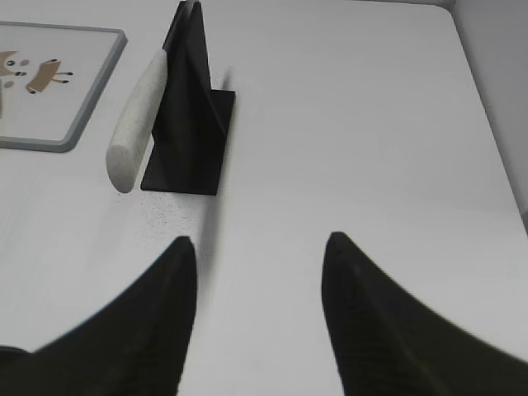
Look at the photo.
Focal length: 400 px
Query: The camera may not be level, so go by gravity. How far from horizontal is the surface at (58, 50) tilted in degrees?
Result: 1°
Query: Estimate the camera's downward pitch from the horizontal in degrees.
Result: 56°
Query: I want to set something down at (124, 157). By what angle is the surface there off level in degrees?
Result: 50°
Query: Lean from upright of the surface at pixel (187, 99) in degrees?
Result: 1°
